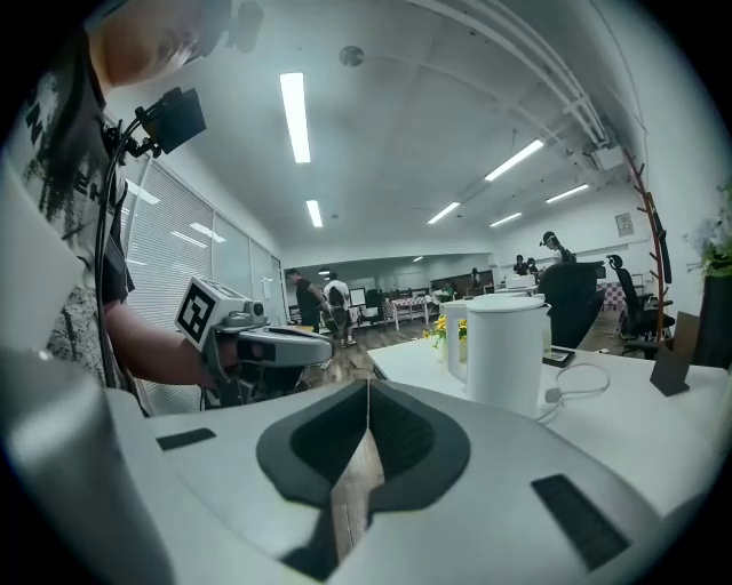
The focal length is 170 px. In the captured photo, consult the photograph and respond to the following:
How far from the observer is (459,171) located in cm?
304.9

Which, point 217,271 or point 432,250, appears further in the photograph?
point 432,250

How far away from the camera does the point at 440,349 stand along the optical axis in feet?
1.99

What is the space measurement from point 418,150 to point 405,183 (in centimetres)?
86.3

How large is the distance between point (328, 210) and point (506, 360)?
4291mm

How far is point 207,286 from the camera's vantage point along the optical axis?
0.516 ft

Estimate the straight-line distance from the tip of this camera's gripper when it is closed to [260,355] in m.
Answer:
0.13

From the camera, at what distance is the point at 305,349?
0.17 meters

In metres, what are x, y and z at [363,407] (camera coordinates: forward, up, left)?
(0.098, -0.072, 0.003)

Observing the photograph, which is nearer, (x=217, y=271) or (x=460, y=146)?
(x=217, y=271)

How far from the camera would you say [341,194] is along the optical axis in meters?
3.38

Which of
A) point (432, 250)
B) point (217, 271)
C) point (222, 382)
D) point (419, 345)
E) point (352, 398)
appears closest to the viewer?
point (352, 398)

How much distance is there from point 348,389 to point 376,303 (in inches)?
179.81

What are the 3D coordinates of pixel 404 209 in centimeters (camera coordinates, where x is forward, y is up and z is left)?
(429.3, 223.8, -97.6)

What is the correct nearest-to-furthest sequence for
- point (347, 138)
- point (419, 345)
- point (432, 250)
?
point (419, 345) < point (347, 138) < point (432, 250)

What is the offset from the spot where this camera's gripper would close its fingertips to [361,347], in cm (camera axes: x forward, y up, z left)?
(326.0, -104.1, 10.7)

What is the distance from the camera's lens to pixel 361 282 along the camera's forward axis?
509.2cm

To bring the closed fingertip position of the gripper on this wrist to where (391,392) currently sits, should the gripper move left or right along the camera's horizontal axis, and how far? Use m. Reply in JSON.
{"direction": "right", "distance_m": 0.021}

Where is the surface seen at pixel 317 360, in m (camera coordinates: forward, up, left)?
(0.175, -0.072, 0.054)

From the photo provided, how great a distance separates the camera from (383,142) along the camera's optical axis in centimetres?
226.4

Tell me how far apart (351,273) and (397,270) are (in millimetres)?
1383

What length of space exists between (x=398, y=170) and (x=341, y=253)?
2.57 metres

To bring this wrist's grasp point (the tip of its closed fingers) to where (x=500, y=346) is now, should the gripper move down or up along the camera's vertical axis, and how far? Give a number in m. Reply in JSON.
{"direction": "down", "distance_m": 0.027}

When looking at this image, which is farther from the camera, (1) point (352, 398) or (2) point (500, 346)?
(2) point (500, 346)

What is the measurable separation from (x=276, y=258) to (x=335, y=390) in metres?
4.90

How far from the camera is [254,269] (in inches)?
115.01

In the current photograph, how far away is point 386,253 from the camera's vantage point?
4.85 metres
